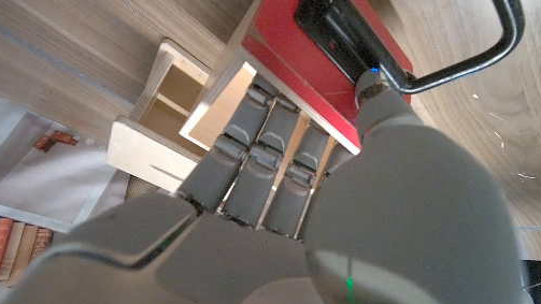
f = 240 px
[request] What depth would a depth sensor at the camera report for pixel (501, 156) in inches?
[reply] about 11.0 inches
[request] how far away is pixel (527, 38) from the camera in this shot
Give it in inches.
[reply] about 7.1 inches
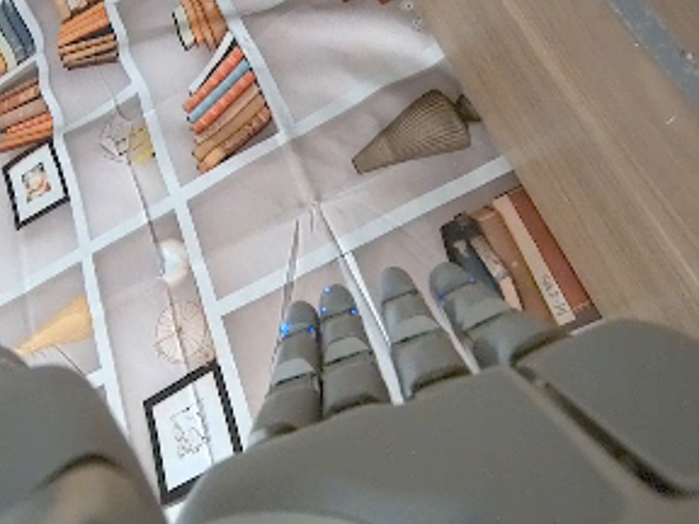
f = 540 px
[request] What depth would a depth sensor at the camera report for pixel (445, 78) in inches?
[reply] about 24.3 inches
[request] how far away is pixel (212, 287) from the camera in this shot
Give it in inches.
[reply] about 23.5 inches
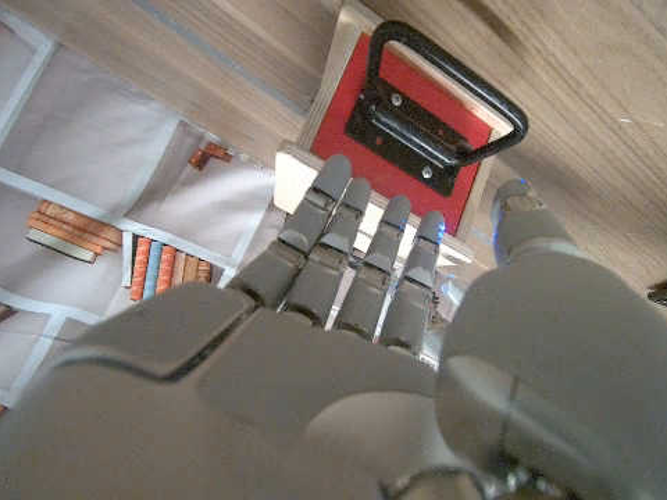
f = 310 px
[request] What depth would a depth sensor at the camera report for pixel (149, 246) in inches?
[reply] about 22.7 inches
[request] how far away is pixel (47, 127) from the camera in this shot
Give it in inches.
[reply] about 21.4 inches
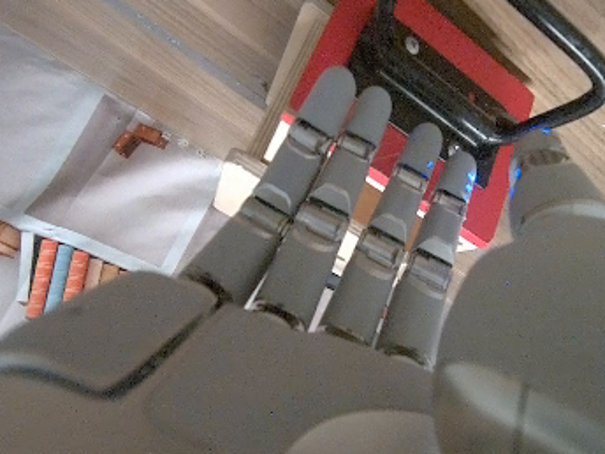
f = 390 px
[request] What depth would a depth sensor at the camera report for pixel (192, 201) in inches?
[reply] about 25.1 inches
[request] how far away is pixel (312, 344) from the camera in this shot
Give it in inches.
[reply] about 2.7 inches
